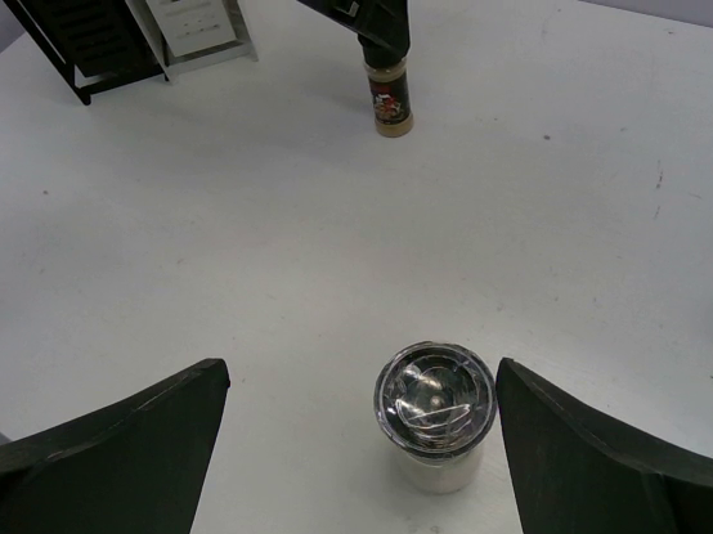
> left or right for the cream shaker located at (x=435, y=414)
My answer: right.
